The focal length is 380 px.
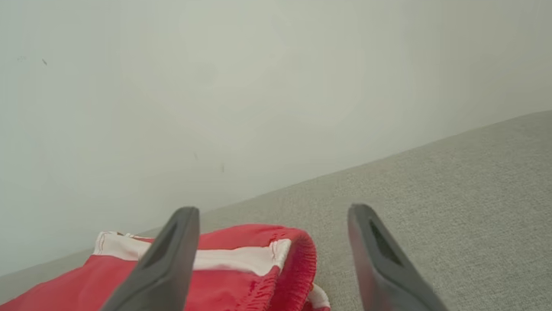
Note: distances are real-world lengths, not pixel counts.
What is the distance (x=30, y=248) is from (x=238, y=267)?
0.636m

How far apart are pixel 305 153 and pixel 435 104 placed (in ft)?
0.718

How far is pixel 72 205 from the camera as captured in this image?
0.663m

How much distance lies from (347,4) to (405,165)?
27.0 cm

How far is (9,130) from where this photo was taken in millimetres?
628

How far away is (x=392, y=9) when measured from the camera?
56.2 cm

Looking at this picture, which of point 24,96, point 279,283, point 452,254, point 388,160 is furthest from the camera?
point 24,96

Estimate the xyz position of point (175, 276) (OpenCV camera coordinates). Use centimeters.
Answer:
(-2.4, 2.9, 8.7)

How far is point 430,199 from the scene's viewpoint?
1.088ft

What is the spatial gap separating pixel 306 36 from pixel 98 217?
0.470 m

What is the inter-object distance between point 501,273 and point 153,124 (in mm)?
534

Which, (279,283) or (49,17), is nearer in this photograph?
(279,283)

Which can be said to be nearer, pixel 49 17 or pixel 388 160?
pixel 388 160

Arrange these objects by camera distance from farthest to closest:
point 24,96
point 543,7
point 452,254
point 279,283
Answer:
point 24,96, point 543,7, point 452,254, point 279,283

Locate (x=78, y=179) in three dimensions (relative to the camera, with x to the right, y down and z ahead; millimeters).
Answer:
(-338, 41, 649)

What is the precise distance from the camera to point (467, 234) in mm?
274

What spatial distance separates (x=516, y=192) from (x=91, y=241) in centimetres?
67.1

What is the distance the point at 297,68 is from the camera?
1.936 feet

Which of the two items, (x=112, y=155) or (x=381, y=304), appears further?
(x=112, y=155)

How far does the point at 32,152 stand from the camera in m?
0.637

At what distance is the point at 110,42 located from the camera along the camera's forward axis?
58.7 centimetres

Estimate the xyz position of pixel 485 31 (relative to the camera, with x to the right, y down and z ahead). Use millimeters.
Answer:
(310, -182, 566)

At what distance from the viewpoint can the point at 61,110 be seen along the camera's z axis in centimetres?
61.6
